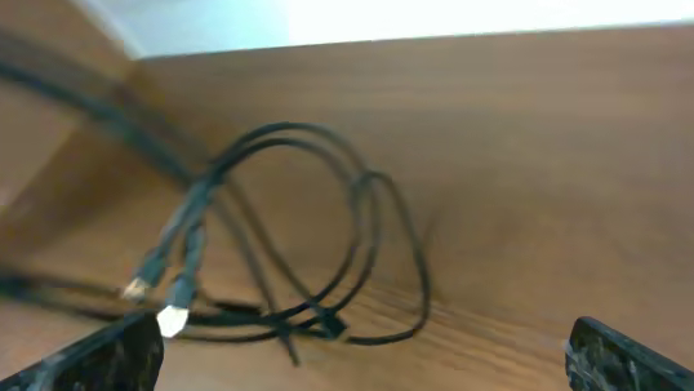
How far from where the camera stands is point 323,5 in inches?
25.41

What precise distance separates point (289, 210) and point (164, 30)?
1.939 feet

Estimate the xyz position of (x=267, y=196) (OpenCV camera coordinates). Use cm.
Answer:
(-10.2, 0.1, 55.1)

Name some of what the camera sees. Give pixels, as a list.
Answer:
- cables [307,236]

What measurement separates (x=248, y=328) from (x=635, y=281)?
0.363m

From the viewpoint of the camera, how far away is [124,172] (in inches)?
28.92

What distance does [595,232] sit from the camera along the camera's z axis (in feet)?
1.158

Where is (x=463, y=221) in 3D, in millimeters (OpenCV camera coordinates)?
(117, 26, 413)

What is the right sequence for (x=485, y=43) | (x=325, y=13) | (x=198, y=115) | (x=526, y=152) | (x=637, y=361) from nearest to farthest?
(x=637, y=361) → (x=526, y=152) → (x=485, y=43) → (x=325, y=13) → (x=198, y=115)

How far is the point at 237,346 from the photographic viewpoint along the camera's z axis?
440 millimetres

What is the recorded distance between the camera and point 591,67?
453 mm

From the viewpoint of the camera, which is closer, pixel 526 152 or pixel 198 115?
pixel 526 152

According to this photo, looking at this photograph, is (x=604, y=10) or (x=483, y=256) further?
(x=604, y=10)

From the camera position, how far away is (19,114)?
839mm

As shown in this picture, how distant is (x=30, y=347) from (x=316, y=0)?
2.057 ft

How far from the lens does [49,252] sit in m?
0.686

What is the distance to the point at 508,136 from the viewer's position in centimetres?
44.8

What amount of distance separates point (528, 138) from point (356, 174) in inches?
7.81
